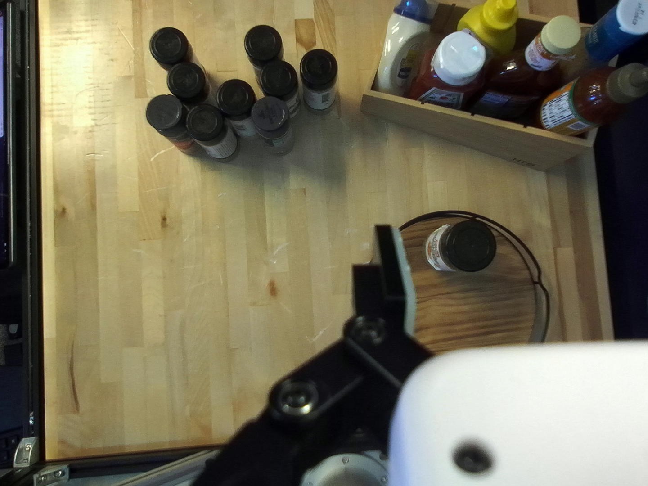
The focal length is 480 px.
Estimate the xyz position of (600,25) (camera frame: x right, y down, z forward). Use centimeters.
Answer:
(28.2, -22.1, 47.0)

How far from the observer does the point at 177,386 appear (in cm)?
63.4

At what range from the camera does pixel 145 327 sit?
63.9 cm

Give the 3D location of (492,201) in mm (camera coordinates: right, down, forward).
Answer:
(233, -57, 647)

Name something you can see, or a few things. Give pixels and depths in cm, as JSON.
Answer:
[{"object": "bench", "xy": [186, 296], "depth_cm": 64.1}, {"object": "box", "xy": [475, 131], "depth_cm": 58.9}, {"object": "round tray", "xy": [480, 311], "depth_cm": 61.6}, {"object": "black-capped jar", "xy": [468, 246], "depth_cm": 48.7}]

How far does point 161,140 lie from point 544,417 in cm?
66.0

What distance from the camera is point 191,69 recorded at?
0.55m

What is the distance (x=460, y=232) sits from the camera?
1.598ft

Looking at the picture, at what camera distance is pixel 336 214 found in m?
0.65

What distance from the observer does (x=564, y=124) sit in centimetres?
50.6

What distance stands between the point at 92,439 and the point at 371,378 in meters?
0.65

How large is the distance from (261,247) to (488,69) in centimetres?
35.9

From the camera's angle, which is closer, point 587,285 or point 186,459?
point 186,459

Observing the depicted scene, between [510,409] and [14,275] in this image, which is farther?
[14,275]

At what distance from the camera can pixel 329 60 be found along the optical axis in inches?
21.77

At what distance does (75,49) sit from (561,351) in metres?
0.75

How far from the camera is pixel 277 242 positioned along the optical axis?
0.65 metres

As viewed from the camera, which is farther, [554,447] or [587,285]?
[587,285]
